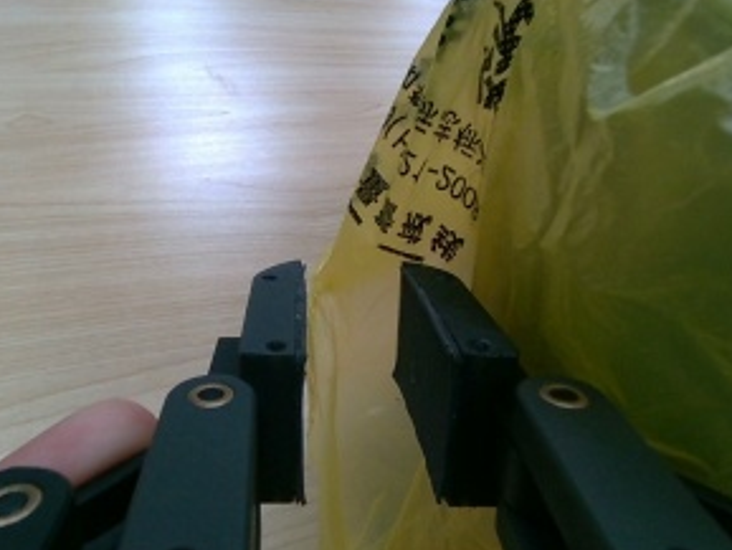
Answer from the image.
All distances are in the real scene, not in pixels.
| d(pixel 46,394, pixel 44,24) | 26 centimeters |
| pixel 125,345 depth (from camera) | 19 centimeters |
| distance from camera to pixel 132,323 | 20 centimeters |
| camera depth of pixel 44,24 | 32 centimeters |
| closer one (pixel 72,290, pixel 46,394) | pixel 46,394 |
